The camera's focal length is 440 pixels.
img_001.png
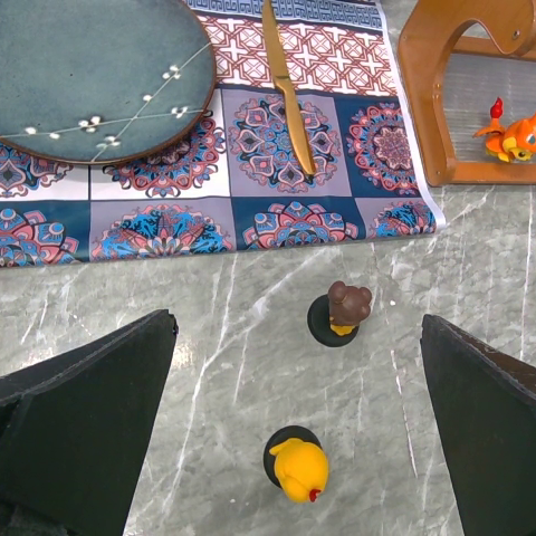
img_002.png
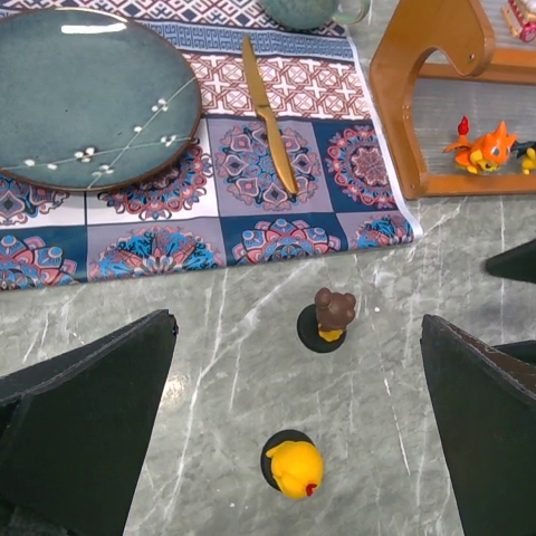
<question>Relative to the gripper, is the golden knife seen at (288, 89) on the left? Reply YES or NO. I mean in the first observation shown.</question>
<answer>YES</answer>
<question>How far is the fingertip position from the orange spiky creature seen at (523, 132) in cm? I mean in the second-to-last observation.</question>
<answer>Close to 36 cm.</answer>
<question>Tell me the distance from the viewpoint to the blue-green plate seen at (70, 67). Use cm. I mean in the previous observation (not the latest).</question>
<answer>Close to 38 cm.</answer>
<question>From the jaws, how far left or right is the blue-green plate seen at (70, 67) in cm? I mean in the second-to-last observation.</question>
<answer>21 cm to the left, more or less.</answer>
